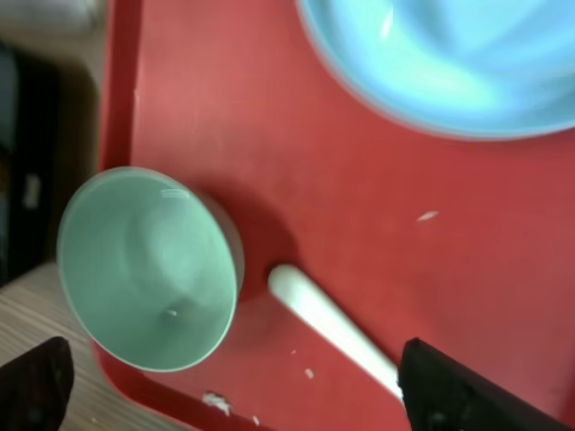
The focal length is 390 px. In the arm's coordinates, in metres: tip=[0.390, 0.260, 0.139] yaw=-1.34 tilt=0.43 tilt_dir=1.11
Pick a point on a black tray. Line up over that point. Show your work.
Black tray: at (14, 96)
Spot straight below the gripper: (317, 238)
Error right in the picture ~ -0.185 m
Error up in the picture ~ 0.083 m
Picture right, in the arm's axes = (cos(yaw), sin(yaw)) = (cos(-1.34), sin(-1.34)) = (0.229, -0.973)
Picture up, in the arm's axes = (-sin(yaw), cos(yaw)) = (0.973, 0.229)
Move = error right * picture right + error up * picture up = -0.185 * (0.229, -0.973) + 0.083 * (0.973, 0.229) = (0.038, 0.199) m
Goal = tip + move = (0.390, 0.260) + (0.038, 0.199) = (0.428, 0.459) m
Length of the move = sqrt(0.038**2 + 0.199**2) = 0.203 m
Lined up before the move (within 0.02 m)? 0.203 >= 0.02, so no
